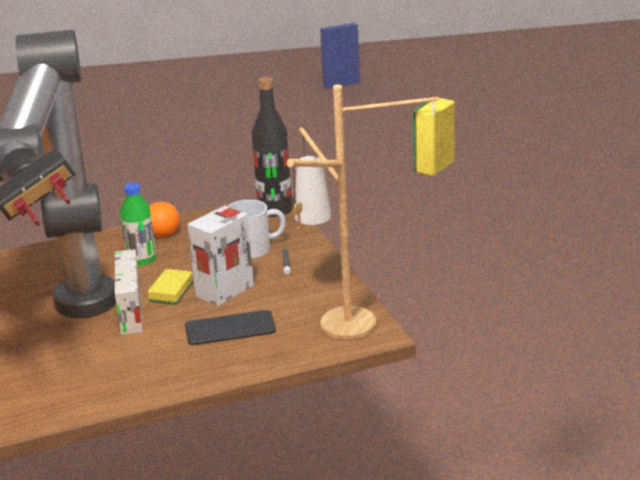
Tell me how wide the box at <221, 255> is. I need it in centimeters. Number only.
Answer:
11
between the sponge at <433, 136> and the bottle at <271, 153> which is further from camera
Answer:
bottle
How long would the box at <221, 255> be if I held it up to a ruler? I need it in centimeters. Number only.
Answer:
17
